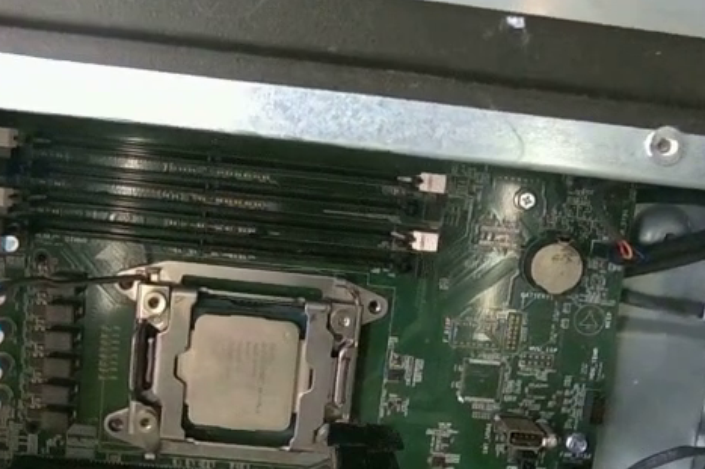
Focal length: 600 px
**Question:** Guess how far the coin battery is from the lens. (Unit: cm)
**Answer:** Depth: 22.7 centimetres.

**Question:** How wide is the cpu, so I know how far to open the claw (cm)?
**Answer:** Approximately 4.5 centimetres.

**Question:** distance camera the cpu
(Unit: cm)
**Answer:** Somewhere near 22.4 centimetres.

